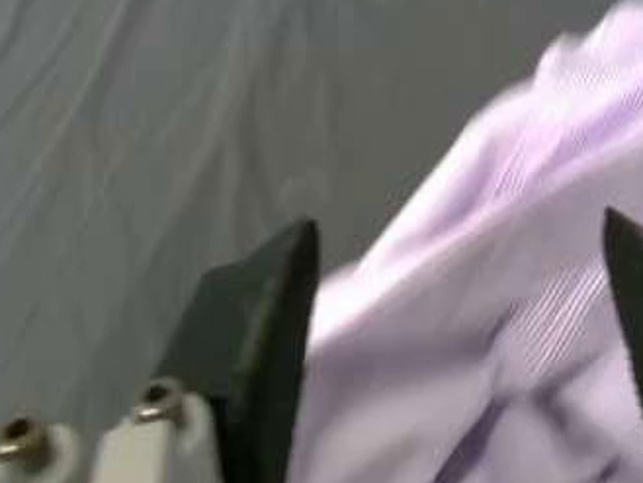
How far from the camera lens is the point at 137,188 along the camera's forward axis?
0.444m

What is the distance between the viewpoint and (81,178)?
461 millimetres

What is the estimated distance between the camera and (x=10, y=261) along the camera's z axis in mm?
439

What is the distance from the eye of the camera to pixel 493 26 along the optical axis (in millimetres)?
445

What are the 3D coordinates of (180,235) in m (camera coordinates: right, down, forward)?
(-0.086, -0.002, 0.414)

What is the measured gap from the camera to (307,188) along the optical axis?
0.411 metres

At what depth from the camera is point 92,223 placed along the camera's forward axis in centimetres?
43.7

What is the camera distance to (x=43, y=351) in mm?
395

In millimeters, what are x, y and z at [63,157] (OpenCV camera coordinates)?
(-178, -44, 476)

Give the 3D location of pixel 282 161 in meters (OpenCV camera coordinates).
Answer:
(-0.024, -0.039, 0.427)

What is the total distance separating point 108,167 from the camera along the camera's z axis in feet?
1.510

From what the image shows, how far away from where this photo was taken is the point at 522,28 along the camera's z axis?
43.7cm
